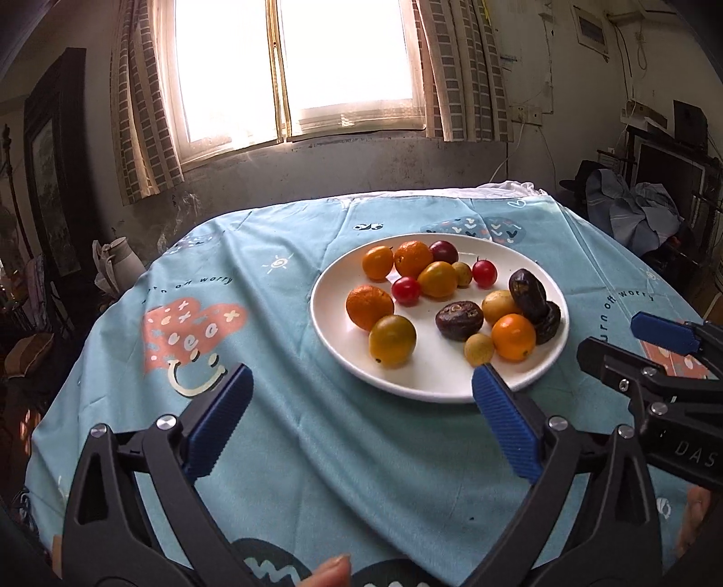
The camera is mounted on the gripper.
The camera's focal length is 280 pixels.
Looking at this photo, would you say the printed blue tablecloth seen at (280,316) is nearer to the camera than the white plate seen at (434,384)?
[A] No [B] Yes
[A]
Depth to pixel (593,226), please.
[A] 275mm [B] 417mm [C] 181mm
[B]
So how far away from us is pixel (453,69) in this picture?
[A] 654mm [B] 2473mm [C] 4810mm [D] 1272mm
[A]
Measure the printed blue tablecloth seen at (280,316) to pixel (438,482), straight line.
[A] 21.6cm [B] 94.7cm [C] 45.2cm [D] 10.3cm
[A]
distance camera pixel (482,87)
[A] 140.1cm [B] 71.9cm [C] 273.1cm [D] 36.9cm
[B]
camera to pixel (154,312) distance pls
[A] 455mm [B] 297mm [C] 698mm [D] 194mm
[B]
